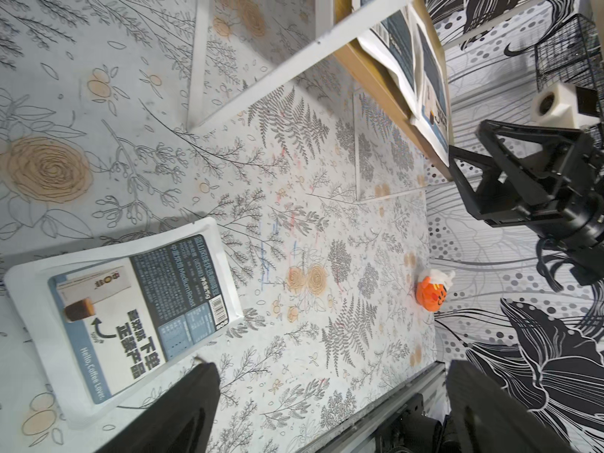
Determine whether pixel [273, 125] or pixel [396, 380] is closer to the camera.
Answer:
pixel [273, 125]
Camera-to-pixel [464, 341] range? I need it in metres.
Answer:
0.667
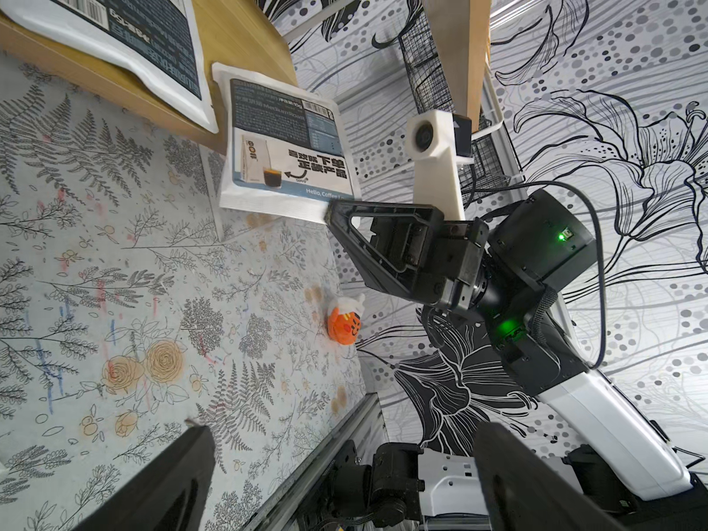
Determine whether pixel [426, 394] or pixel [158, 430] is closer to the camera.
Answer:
pixel [158, 430]
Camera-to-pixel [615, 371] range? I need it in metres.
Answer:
0.617
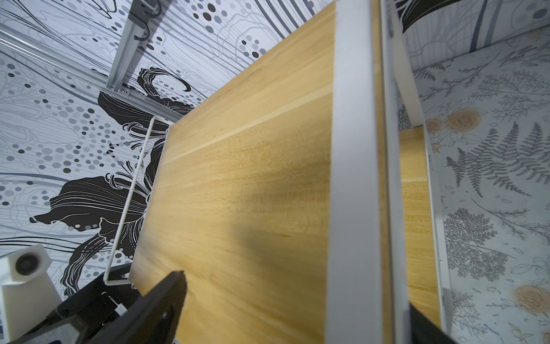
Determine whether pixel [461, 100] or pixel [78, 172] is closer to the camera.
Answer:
pixel [461, 100]
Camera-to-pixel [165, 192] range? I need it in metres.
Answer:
0.239
